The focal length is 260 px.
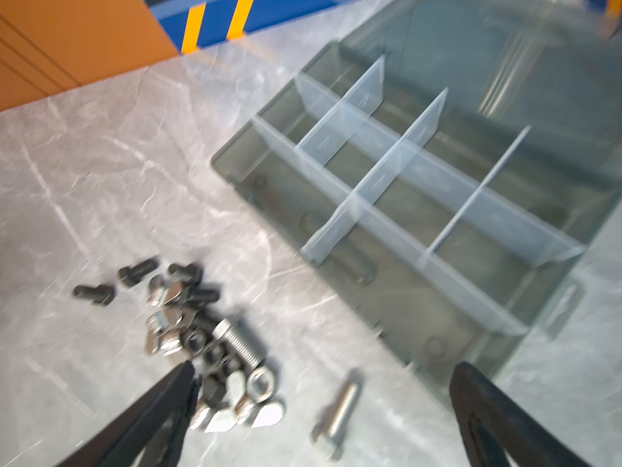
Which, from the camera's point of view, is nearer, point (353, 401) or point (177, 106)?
point (353, 401)

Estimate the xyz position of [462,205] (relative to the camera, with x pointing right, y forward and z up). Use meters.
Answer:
(0.132, 0.222, 0.023)

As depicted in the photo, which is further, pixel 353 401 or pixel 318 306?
pixel 318 306

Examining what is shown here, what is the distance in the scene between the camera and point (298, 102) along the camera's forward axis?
30.9 cm

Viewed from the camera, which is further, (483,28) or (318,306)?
(483,28)

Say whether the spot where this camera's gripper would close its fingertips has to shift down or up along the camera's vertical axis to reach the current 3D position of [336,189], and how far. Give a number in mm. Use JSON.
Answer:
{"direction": "up", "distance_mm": 85}

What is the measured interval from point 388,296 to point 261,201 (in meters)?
0.169

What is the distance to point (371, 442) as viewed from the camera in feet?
0.678

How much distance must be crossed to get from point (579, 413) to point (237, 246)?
0.314 meters

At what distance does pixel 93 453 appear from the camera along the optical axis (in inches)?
2.47

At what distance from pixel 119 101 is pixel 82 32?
0.097 metres

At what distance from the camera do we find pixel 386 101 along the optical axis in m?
0.299

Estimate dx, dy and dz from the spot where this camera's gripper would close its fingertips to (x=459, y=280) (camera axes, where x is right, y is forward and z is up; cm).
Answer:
(9.8, 7.9, 1.9)

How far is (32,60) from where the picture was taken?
444 mm

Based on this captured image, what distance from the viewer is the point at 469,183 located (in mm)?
194

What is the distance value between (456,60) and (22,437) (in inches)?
24.00

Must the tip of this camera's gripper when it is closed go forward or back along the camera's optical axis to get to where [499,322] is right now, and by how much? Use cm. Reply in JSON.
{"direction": "forward", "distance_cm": 7.9}

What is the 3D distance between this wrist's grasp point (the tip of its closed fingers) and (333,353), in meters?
0.149

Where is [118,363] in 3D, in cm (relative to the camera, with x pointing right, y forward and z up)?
(-20.0, 28.5, -12.6)

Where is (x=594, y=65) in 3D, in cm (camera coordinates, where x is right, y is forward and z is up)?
(29.6, 25.5, 16.4)

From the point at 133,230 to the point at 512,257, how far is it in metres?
0.416

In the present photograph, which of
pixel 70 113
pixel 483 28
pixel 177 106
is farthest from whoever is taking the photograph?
pixel 70 113

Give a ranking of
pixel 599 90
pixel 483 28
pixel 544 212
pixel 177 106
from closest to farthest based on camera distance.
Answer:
pixel 544 212
pixel 599 90
pixel 483 28
pixel 177 106

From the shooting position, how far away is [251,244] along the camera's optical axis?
291mm

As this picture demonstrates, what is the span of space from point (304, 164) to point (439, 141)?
5.79 inches

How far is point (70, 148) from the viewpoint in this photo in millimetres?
429

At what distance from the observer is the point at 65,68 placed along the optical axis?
1.500 ft
